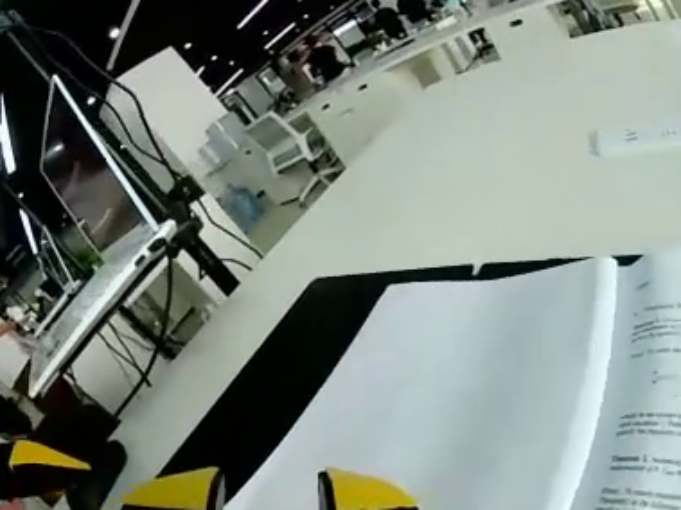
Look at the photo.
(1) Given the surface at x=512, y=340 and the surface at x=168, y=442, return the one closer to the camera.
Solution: the surface at x=512, y=340
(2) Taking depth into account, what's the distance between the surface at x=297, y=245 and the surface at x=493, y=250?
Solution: 29.9 centimetres
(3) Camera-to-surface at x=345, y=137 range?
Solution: 274.7 centimetres
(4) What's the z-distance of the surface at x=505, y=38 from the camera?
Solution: 172.9 centimetres
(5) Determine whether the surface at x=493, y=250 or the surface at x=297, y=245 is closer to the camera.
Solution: the surface at x=493, y=250
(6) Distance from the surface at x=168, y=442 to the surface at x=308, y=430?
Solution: 16.4 centimetres
